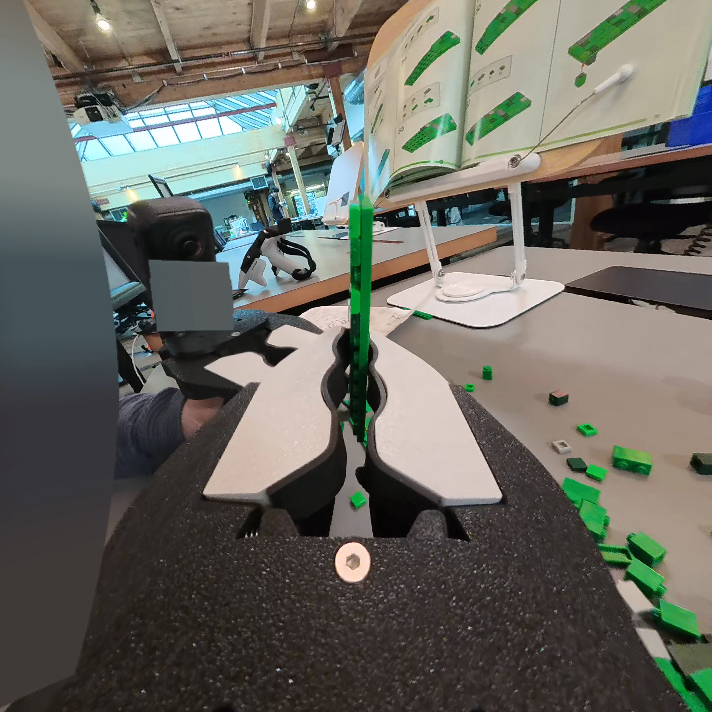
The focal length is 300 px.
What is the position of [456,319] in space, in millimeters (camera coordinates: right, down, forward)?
(132, -48, 390)

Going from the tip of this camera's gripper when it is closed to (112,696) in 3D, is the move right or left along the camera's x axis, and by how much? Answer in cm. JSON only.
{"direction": "left", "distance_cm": 3.0}

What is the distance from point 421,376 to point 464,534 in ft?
0.16

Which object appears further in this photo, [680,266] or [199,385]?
[680,266]

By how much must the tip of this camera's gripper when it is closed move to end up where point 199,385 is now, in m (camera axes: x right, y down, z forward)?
(-0.086, 0.026, 0.020)

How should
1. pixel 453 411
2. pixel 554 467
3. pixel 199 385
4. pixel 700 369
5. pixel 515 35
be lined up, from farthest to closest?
1. pixel 515 35
2. pixel 700 369
3. pixel 554 467
4. pixel 199 385
5. pixel 453 411

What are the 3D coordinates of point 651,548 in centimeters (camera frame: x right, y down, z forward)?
(13.0, 8.5, 13.2)

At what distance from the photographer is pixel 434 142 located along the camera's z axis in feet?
1.13

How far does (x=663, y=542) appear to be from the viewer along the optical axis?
5.47 inches

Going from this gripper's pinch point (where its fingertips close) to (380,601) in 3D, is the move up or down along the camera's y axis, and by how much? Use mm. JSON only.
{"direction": "down", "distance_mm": 47}

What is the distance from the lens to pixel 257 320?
220 mm

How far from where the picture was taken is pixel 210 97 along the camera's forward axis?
4.76m

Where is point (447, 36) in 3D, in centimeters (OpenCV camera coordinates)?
(10.0, -35.0, 32.7)

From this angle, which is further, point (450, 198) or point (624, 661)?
point (450, 198)

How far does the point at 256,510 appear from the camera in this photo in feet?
0.20

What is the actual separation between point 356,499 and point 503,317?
285 millimetres

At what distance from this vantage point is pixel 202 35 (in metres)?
4.20

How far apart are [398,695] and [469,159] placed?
1.402 ft

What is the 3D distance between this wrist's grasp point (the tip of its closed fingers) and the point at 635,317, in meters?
0.33

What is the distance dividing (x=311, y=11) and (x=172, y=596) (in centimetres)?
637.2

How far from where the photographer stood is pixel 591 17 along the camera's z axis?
0.25m

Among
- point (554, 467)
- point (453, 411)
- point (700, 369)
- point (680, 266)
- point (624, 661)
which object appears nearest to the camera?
point (624, 661)

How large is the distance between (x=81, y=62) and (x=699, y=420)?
21.224 ft

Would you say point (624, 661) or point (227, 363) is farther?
point (227, 363)

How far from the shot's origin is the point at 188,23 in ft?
12.87

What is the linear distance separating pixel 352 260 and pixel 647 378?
268 mm

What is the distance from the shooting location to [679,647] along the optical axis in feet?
0.34
